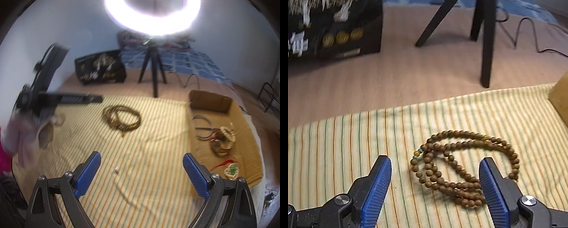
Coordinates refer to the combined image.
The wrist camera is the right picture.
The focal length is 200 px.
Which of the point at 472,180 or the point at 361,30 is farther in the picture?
the point at 361,30

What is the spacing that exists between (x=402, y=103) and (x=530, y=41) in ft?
1.100

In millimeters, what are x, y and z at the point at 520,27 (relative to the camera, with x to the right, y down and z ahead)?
(224, -210, 423)

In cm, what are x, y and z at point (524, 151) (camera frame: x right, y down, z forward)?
(11.8, 4.6, 22.3)

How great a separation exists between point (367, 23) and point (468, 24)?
9.05 inches

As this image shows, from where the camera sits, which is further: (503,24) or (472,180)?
(503,24)

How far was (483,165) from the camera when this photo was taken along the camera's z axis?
106 mm

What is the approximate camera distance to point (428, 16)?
1.257 ft

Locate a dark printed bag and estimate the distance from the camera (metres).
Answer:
(308, 14), 0.199 metres

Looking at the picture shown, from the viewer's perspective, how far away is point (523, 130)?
24.1cm

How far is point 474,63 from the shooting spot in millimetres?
314

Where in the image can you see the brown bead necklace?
[459,168]

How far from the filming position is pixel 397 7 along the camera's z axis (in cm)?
39.2

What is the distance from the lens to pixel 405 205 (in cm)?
17.3

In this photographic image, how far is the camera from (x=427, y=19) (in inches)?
14.72

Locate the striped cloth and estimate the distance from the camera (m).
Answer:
(302, 165), 0.175 m

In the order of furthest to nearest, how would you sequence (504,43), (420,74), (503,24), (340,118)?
1. (503,24)
2. (504,43)
3. (420,74)
4. (340,118)

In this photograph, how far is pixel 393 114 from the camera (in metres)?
0.227

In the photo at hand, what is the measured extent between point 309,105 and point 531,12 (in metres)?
0.681

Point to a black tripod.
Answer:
[482,11]

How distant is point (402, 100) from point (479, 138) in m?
0.103
